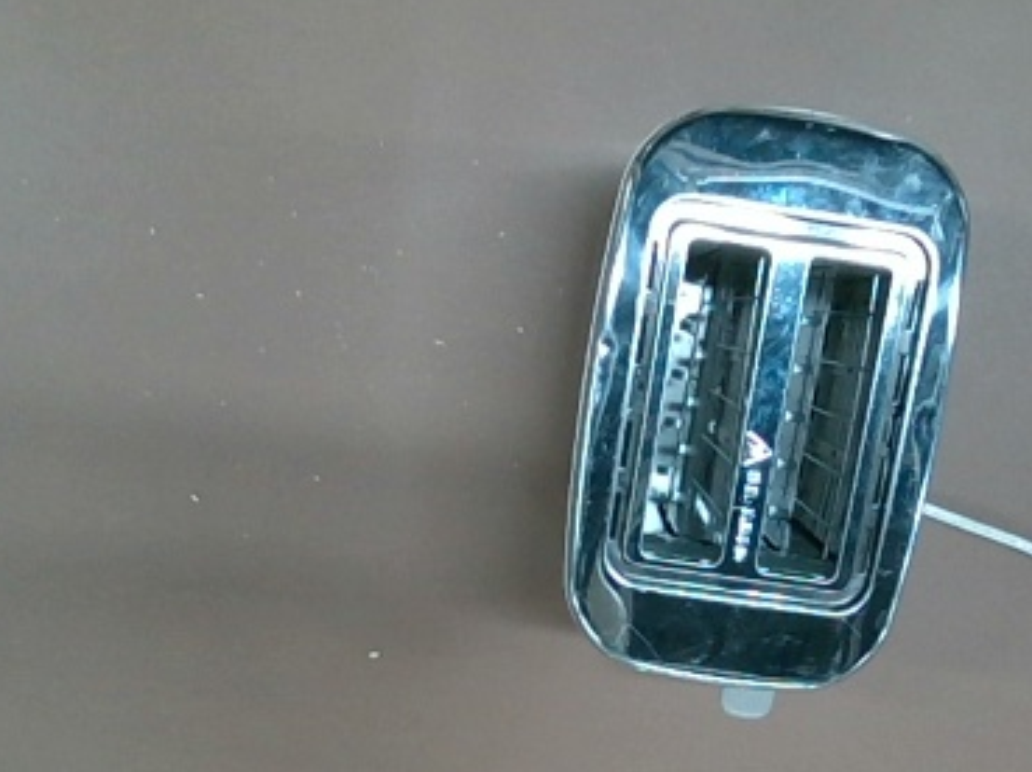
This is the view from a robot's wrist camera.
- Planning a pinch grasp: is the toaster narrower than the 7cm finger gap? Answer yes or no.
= No
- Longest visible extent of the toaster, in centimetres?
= 24.2
